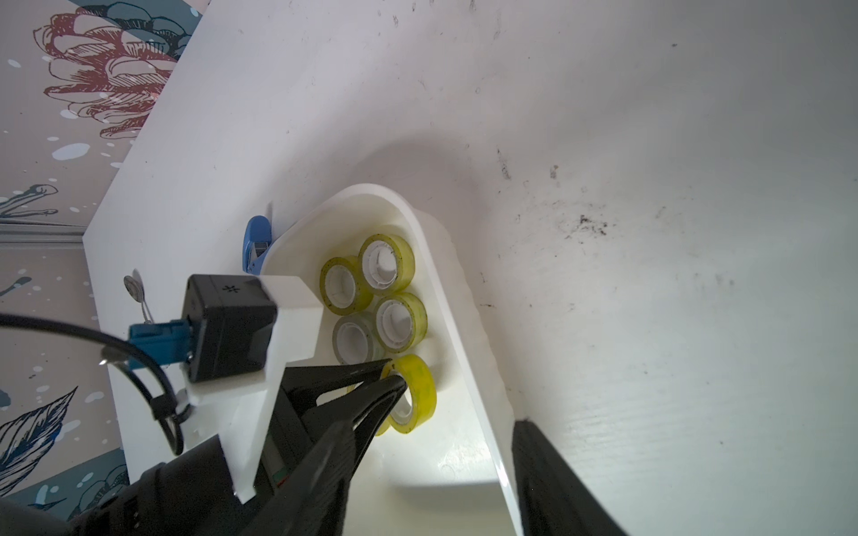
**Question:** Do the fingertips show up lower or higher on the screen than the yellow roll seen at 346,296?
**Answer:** Lower

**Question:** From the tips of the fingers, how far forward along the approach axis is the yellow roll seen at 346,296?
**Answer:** 6.6 inches

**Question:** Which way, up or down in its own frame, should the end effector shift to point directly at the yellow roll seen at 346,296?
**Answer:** Down

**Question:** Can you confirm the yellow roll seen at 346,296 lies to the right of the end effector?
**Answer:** Nope

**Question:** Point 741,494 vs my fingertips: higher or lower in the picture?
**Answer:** Lower

